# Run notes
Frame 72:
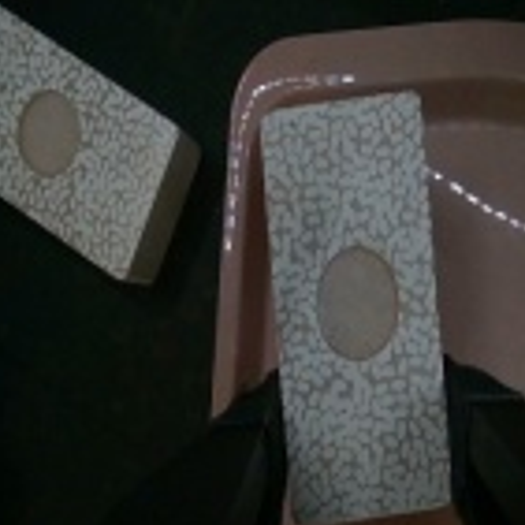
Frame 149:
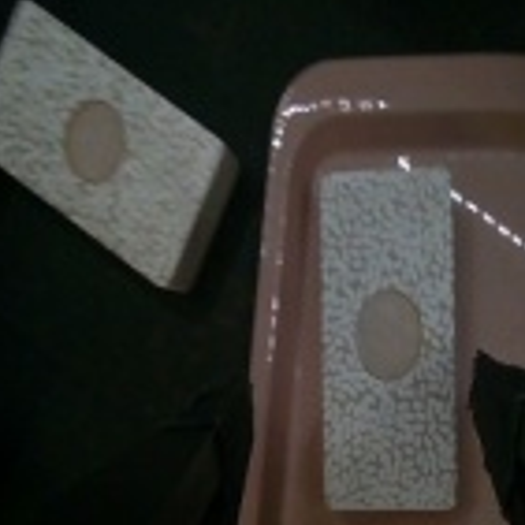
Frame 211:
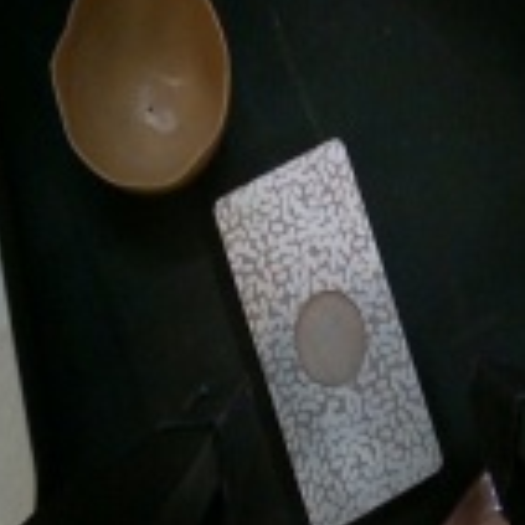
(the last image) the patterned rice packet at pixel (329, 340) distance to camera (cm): 14.6
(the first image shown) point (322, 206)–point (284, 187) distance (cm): 0.8
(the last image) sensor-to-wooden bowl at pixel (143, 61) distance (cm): 16.5
